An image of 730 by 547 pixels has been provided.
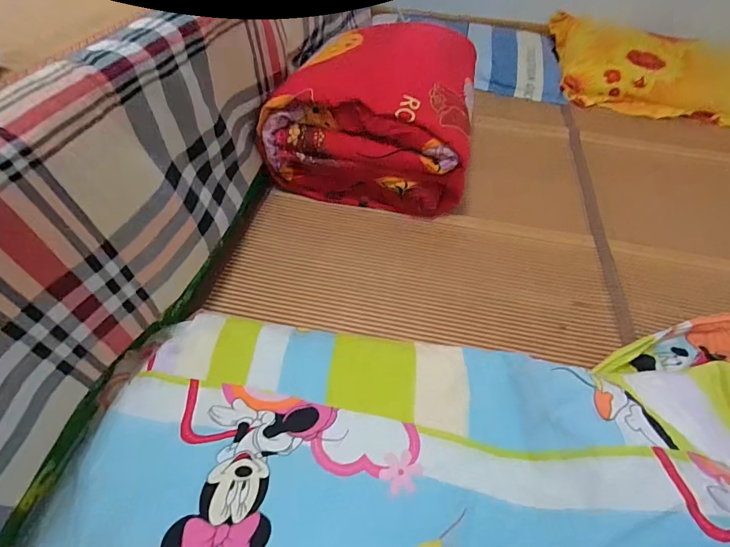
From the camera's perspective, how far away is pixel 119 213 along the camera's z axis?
1.475 ft

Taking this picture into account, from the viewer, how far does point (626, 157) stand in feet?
3.412

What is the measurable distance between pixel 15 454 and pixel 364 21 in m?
1.368

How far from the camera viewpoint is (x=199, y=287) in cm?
70.4

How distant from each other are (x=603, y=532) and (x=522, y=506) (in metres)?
0.078

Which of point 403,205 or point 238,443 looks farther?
point 403,205

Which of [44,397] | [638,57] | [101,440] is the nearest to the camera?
[44,397]

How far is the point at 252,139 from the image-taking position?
780mm

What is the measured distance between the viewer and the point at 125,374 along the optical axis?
54.5 cm

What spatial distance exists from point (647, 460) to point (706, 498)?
56 mm

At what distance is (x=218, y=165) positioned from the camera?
0.668 m

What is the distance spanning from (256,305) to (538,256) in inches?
20.75

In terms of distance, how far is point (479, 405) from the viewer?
51.9 centimetres

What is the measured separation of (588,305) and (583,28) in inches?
42.05

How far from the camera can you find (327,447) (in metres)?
0.466

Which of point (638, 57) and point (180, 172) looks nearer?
point (180, 172)

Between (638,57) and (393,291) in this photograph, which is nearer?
(393,291)

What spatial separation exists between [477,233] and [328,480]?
550 mm

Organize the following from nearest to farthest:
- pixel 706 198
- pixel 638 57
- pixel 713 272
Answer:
pixel 713 272, pixel 706 198, pixel 638 57

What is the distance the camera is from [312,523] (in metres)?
0.409

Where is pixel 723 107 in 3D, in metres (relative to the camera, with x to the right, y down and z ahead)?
(0.927, -0.430, 1.035)

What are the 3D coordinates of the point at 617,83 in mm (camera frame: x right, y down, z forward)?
(689, -520, 1093)

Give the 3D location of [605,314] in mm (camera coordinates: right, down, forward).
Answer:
(406, 70, 675)
